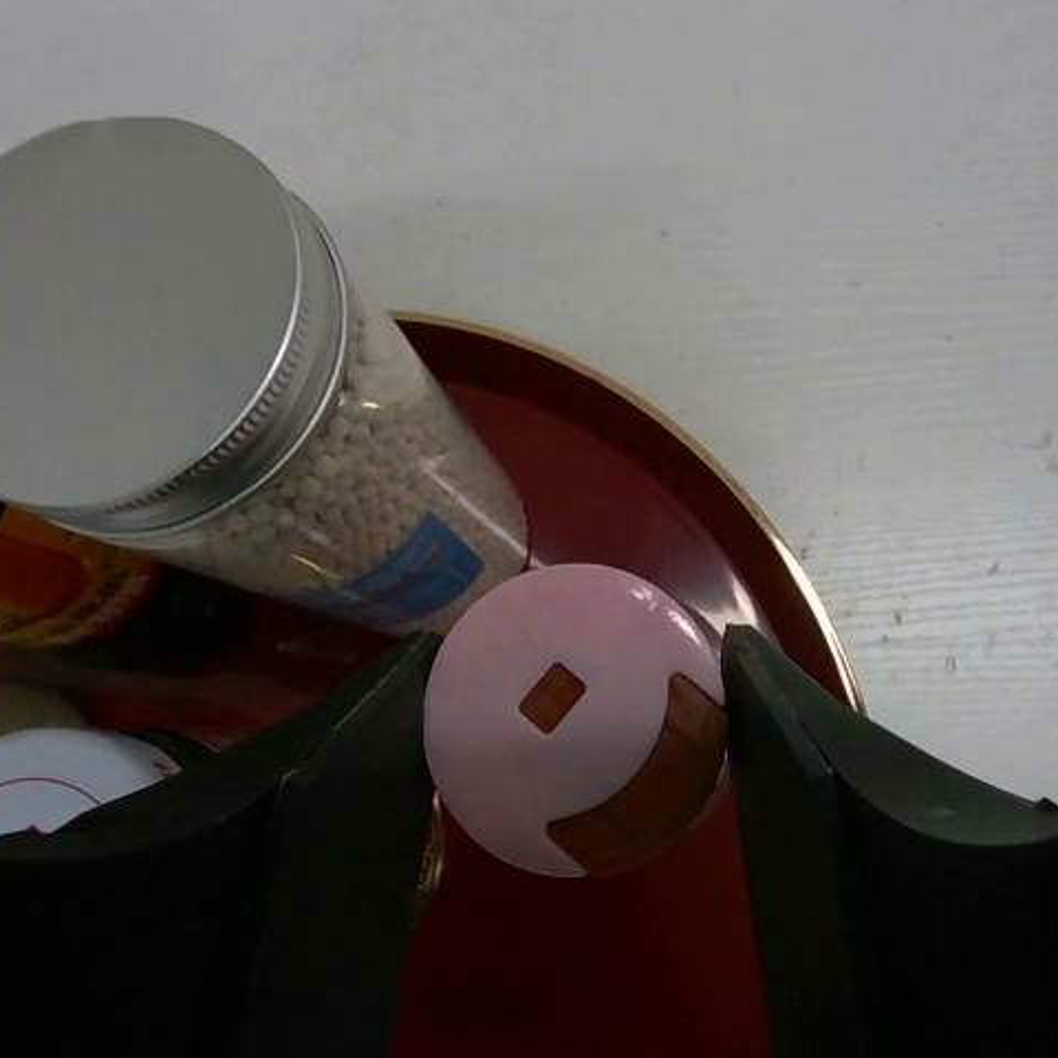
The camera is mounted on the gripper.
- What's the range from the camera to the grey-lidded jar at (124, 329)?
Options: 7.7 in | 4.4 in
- 4.4 in
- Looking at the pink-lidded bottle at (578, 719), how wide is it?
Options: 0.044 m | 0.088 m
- 0.044 m
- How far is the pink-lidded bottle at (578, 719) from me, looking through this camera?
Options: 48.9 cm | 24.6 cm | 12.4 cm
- 12.4 cm
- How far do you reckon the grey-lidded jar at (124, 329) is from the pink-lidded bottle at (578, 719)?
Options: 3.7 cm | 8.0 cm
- 8.0 cm
